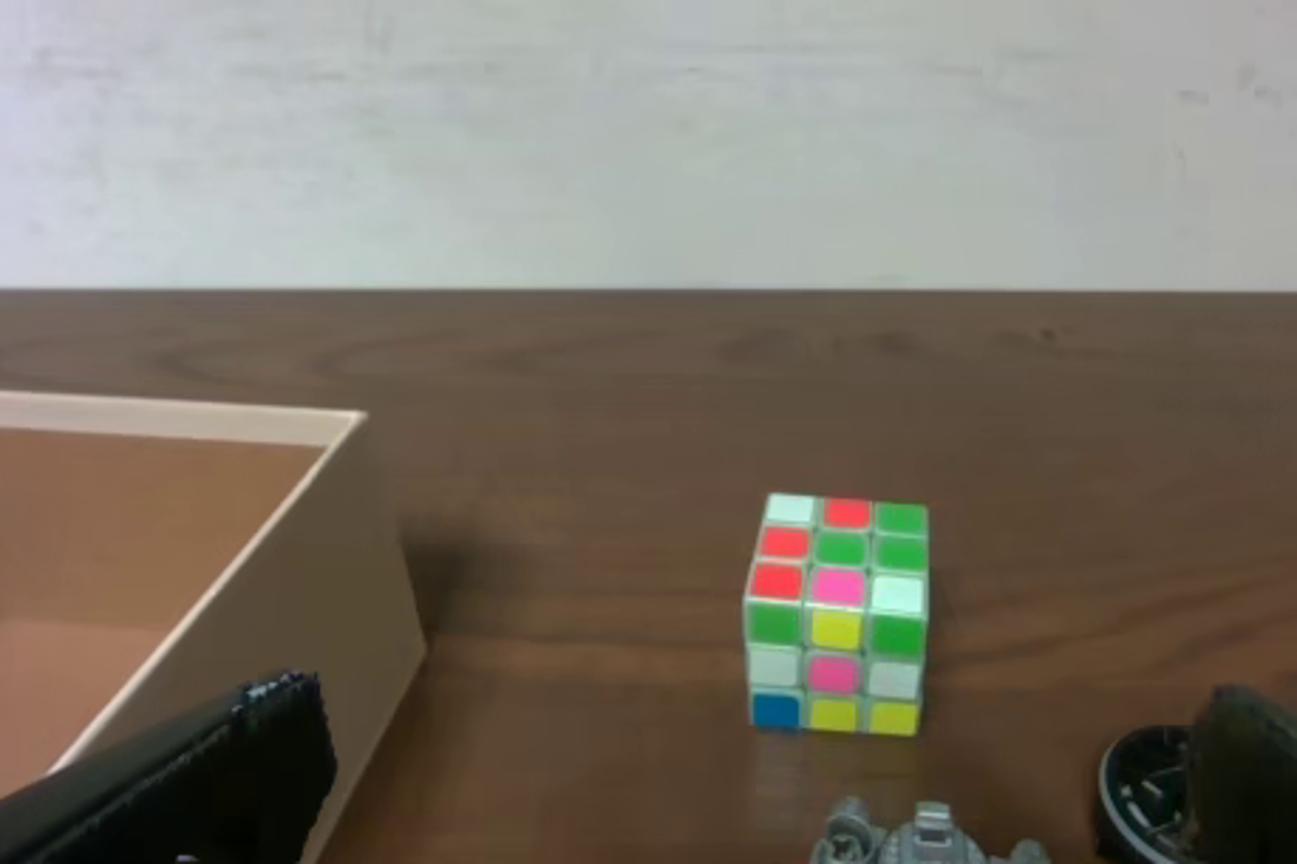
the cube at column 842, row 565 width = 0.053 m
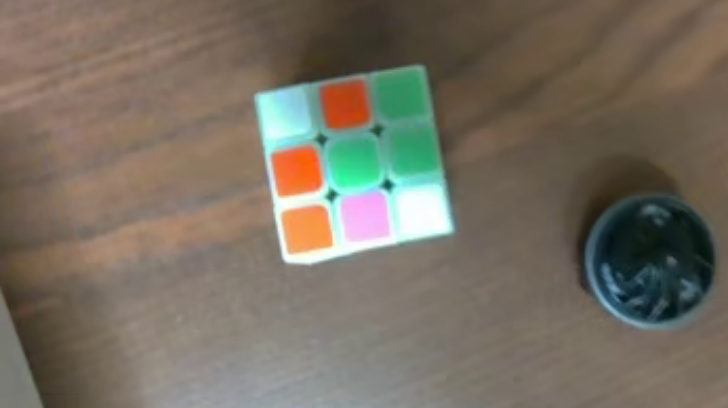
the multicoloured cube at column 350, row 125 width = 0.055 m
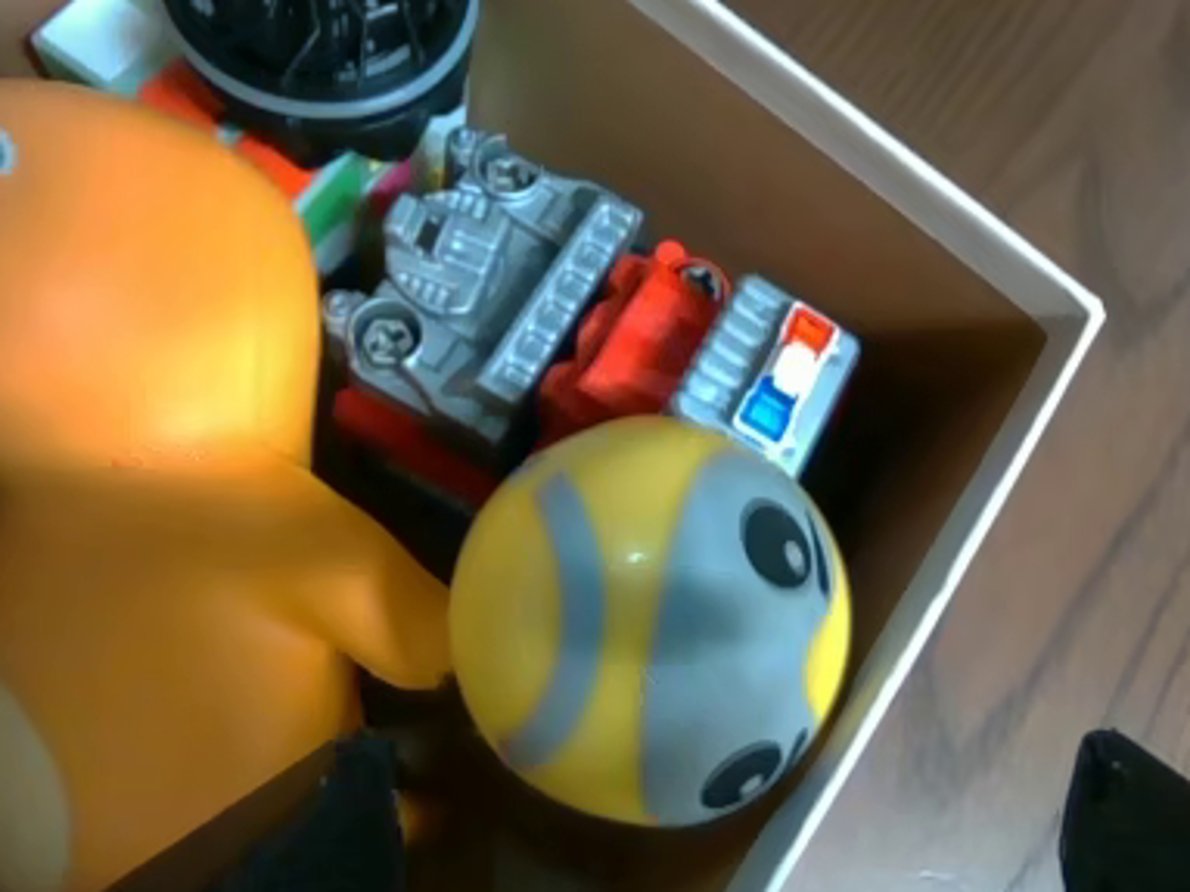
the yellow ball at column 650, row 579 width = 0.056 m
